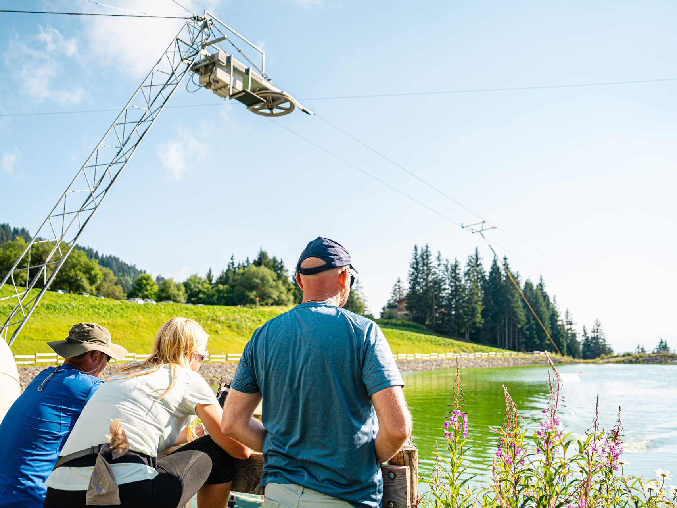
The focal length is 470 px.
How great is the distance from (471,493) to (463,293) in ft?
227

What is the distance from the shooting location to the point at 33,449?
240 centimetres

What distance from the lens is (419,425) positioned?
12180mm

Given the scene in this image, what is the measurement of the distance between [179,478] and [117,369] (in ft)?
2.30

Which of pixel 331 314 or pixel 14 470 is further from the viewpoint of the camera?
pixel 14 470

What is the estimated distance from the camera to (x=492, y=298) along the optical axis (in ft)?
235

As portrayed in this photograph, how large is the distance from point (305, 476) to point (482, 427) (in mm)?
11546

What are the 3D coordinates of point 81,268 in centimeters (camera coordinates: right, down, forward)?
(-3257, 186, 5975)

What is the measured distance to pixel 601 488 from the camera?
2.56 meters

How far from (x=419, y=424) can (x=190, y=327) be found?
11215 millimetres

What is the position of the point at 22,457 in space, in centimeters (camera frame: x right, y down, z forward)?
(-159, 102, 237)

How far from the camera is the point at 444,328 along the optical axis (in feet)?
224

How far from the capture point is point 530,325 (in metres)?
72.2

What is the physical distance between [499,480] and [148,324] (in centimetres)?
2938

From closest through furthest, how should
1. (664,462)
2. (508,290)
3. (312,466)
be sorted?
(312,466) → (664,462) → (508,290)

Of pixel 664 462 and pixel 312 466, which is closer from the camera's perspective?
pixel 312 466

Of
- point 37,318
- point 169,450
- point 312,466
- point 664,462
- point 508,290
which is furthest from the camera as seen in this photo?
point 508,290

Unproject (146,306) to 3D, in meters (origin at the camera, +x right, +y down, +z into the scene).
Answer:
(-13.24, 3.61, 32.46)

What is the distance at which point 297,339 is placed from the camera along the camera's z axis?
1628 mm

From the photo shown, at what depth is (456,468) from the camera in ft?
8.48

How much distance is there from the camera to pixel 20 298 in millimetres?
10013

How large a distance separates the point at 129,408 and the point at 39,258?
6001cm

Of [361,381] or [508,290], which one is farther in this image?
[508,290]
